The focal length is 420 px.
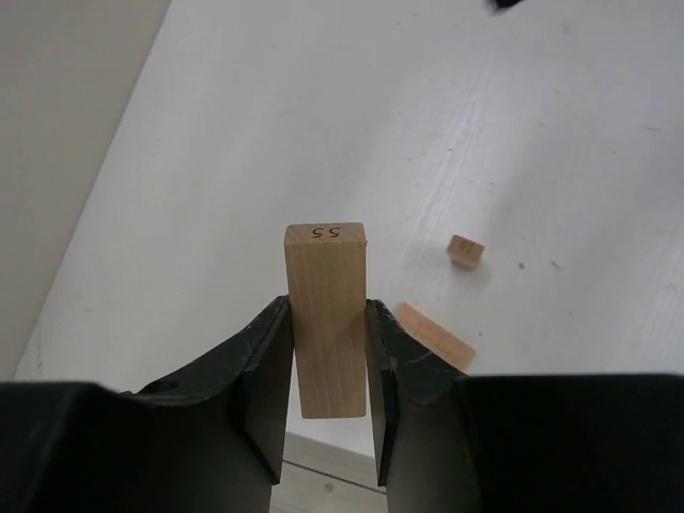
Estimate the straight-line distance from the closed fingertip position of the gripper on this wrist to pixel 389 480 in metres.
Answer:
0.086

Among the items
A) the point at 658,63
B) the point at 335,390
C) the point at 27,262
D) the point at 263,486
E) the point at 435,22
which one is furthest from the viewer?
the point at 27,262

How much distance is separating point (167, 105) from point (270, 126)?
141 millimetres

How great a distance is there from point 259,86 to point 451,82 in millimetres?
206

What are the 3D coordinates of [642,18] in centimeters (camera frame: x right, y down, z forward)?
(25.7, -21.1, 35.8)

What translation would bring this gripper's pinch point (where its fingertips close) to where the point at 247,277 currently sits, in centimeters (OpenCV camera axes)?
(-9.7, -0.1, 28.9)

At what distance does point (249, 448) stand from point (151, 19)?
0.561 m

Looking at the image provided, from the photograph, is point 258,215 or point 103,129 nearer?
point 258,215

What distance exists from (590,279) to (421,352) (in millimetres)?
321

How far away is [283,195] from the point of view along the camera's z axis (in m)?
0.437

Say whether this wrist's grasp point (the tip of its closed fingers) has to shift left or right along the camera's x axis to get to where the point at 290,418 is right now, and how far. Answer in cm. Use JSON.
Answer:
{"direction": "left", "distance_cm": 4.8}

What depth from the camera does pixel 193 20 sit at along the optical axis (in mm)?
489

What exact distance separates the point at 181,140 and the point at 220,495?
47.8cm

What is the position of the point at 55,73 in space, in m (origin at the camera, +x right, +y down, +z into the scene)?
(-0.292, -0.190, 0.416)

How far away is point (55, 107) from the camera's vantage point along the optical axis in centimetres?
42.9

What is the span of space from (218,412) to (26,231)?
1.697 feet

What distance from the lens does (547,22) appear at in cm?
38.0

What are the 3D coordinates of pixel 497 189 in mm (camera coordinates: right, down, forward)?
(139, -66, 379)

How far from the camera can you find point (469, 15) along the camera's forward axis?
400mm

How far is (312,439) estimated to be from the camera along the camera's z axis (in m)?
0.403

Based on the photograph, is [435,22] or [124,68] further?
[124,68]

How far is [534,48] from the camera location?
38.1 cm

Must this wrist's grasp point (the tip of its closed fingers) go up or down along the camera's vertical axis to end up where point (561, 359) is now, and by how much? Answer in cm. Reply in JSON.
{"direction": "down", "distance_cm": 6.6}

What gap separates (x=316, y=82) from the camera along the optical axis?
438 millimetres

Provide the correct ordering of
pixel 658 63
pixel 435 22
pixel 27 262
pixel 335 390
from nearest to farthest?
1. pixel 335 390
2. pixel 658 63
3. pixel 435 22
4. pixel 27 262

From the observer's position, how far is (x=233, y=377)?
0.080m

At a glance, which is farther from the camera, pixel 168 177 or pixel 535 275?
pixel 168 177
